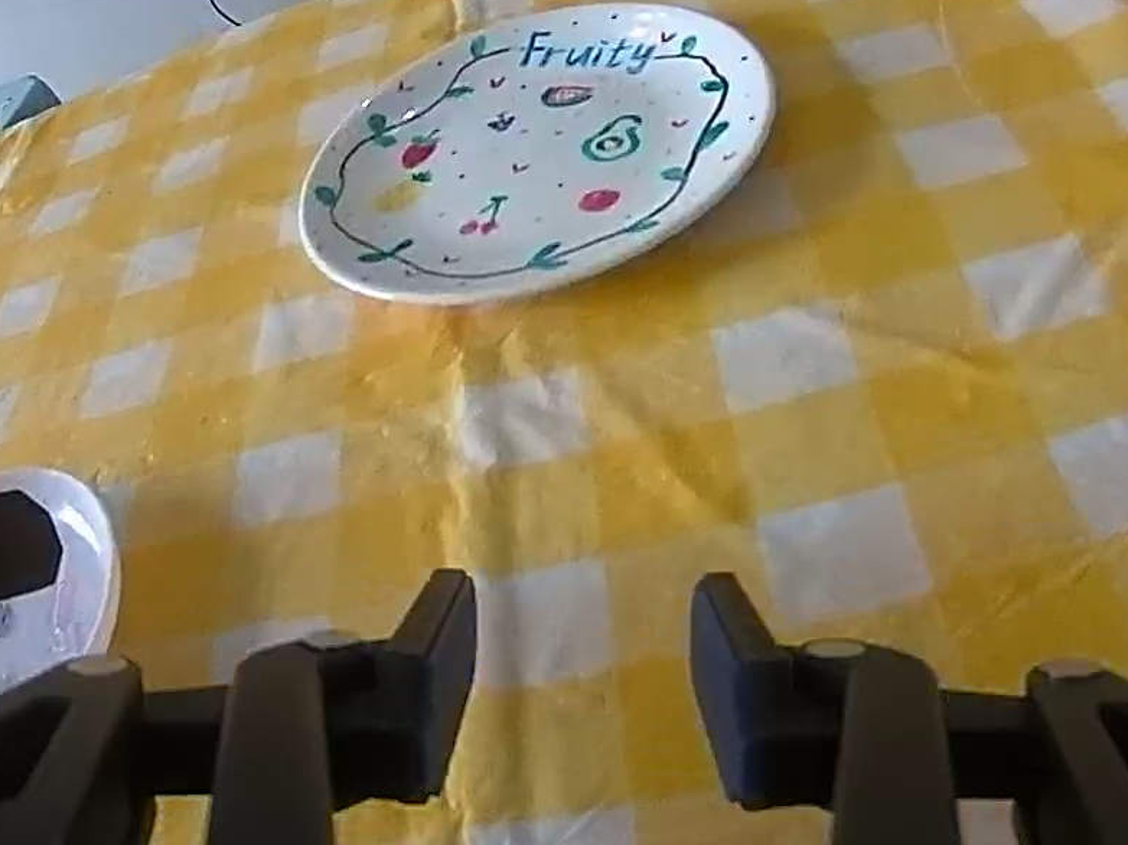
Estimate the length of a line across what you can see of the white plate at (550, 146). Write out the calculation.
Real span: about 14.0 cm
Edge pixels: (302, 236), (766, 70)
Span in the image = sqrt((766 - 302)^2 + (236 - 70)^2) = 493 px
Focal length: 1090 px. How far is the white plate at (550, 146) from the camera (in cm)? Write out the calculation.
Distance from the camera = focal length * real span / span in the image = 1090 * 14.0 / 493 = 31.0 cm
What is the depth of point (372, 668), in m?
0.096
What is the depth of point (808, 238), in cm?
26.4
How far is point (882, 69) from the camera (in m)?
0.306
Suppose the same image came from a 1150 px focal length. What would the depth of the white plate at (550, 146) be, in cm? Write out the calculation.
Distance from the camera = focal length * real span / span in the image = 1150 * 14.0 / 493 = 32.7 cm
